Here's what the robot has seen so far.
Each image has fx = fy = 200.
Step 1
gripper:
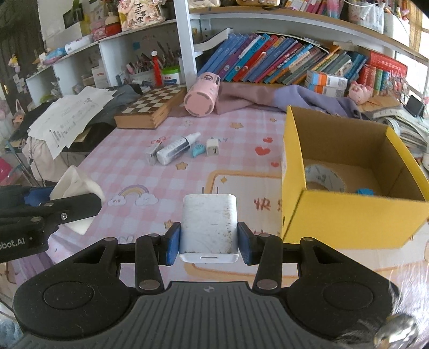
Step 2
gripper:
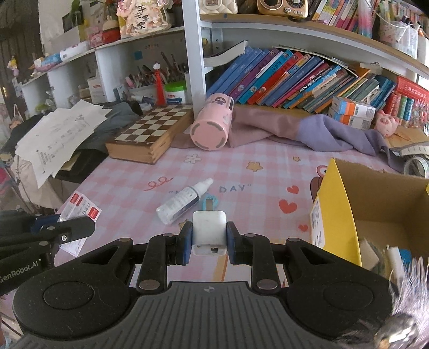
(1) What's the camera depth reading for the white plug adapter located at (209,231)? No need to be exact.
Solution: 0.13 meters
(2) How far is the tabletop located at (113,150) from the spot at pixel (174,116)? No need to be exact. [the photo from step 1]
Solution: 0.22 meters
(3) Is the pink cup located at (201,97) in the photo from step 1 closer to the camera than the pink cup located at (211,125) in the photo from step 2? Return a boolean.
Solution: false
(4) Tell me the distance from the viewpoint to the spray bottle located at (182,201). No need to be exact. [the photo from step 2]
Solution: 0.32 meters
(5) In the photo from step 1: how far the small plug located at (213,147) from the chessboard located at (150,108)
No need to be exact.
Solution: 0.27 meters
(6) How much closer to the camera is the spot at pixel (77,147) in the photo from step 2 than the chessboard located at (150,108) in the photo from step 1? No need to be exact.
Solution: 0.09 meters
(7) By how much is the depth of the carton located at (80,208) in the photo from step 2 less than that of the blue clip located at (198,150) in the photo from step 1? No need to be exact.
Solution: 0.28 meters
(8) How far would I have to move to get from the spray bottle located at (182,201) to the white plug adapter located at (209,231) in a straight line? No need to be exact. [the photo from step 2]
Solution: 0.20 meters
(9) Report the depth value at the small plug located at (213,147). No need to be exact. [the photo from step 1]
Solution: 0.42 meters
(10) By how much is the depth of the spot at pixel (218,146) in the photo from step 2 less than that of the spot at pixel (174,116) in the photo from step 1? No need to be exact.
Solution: 0.13 meters
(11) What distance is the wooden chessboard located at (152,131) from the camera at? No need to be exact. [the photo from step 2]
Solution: 0.49 meters
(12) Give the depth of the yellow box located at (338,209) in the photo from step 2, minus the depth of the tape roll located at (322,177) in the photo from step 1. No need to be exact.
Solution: -0.13 meters
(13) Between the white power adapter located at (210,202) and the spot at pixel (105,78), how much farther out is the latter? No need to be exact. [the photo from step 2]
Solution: 0.33 meters
